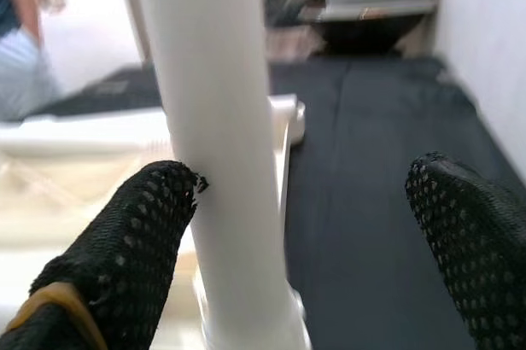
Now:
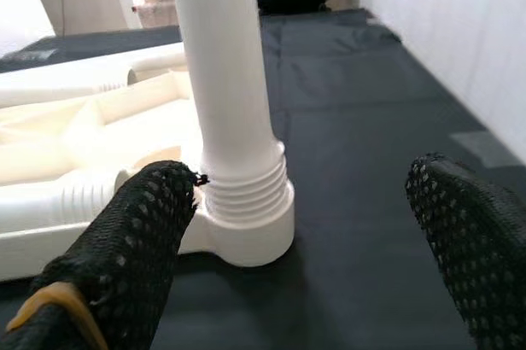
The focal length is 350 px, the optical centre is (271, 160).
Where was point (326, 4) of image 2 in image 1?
[396, 49]
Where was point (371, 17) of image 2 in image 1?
[444, 71]
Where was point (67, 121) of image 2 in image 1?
[115, 179]
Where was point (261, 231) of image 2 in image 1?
out of view
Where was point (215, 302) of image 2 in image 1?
out of view
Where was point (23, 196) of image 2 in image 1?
hidden
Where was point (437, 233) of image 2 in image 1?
on the gripper
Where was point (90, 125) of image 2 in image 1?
hidden
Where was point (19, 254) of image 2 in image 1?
out of view
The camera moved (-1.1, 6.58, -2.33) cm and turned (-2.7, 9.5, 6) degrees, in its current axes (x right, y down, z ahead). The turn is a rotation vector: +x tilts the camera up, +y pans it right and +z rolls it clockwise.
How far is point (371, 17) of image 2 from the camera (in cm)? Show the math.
In image 1: (444, 71)
Lens distortion: small
Corrected for the turn = (444, 71) rotated by (2.7, -9.5, -6) degrees = (368, 45)
Disparity in y = 45 − 17 = 28 px
Pixels from centre = 45 − 160 = -115 px
Depth = (focal length × move down − pixels from centre × move ahead) ÷ disparity = (350 × 6.58 − (-115) × (-2.33)) ÷ 28 = (2303 − 267.95) ÷ 28 = 2035.05 ÷ 28 = 72.7 cm
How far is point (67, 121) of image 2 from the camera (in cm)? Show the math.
In image 1: (115, 179)
Lens distortion: small
Corrected for the turn = (115, 179) rotated by (2.7, -9.5, -6) degrees = (42, 184)
Disparity in y = 184 − 121 = 63 px
Pixels from centre = 184 − 160 = 24 px
Depth = (focal length × move down − pixels from centre × move ahead) ÷ disparity = (350 × 6.58 − 24 × (-2.33)) ÷ 63 = (2303 − (-55.92)) ÷ 63 = 2358.92 ÷ 63 = 37.4 cm
